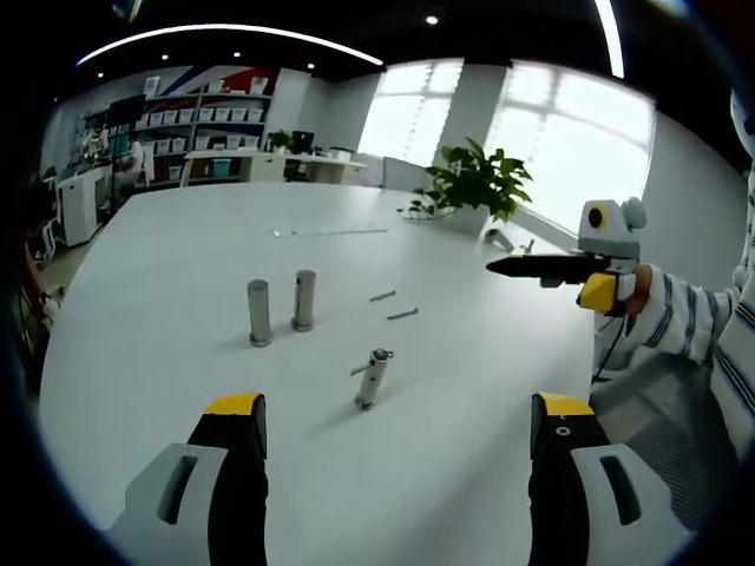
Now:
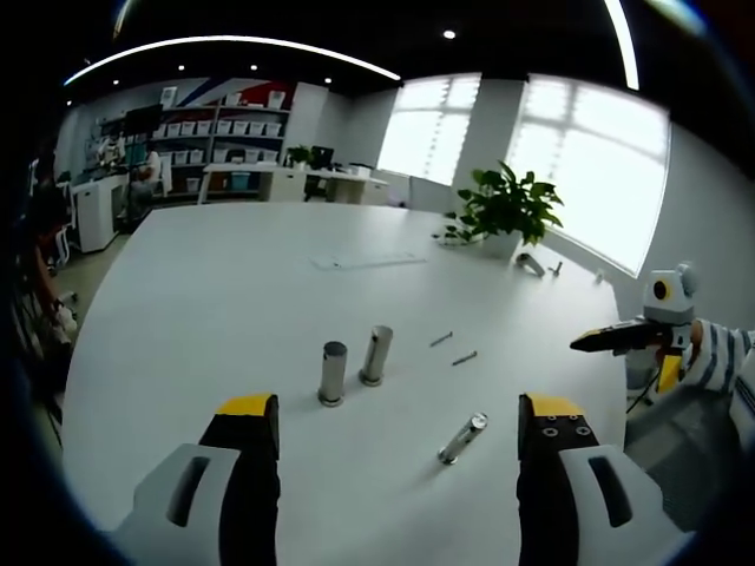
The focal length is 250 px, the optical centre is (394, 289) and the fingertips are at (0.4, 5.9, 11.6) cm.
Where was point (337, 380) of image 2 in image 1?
[262, 318]
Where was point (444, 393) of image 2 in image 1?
[373, 342]
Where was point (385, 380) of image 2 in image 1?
[315, 326]
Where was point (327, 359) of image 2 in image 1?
[250, 295]
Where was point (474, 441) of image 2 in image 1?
[382, 380]
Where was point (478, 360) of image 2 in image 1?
[417, 316]
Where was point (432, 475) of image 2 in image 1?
[347, 418]
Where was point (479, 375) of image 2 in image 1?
[415, 329]
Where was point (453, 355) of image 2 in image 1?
[391, 311]
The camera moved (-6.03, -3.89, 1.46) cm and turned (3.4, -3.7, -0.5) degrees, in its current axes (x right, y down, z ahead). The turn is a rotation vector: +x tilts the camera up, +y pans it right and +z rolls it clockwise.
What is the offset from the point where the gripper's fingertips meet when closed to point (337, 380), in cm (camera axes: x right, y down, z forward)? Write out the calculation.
Same point in image 1: (262, 318)
Lens distortion: too large to triangulate
Depth by eye ≈ 19.9 cm
Right of the camera ≈ -4.8 cm
Down from the camera ≈ 7.8 cm
Offset = (right, down, depth) - fingertips = (-4.8, 7.8, 19.9) - (0.4, 5.9, 11.6) = (-5.2, 1.9, 8.3) cm
Is that point where the fingertips would close? no
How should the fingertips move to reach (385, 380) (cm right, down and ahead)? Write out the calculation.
Same point in image 1: (315, 326)
Lens distortion: small
Without the rotation = (315, 326) rotated by (-3.4, 3.7, 0.5) degrees = (331, 340)
Disparity in x = 331 - 385 = -54 px
Pixels from centre = 331 - 394 = -63 px
Depth = (focal length × move right - pixels from centre × move ahead) / disparity = (250 × (-6.03) - (-63) × 1.46) / (-54) = (-1507.5 - (-91.98)) / (-54) = -1415.52 / (-54) = 26.2 cm
Right of the camera ≈ -1.0 cm
Down from the camera ≈ 10.0 cm
Offset = (right, down, depth) - fingertips = (-1.0, 10.0, 26.2) - (0.4, 5.9, 11.6) = (-1.4, 4.1, 14.6) cm
Is that point where the fingertips would close? no
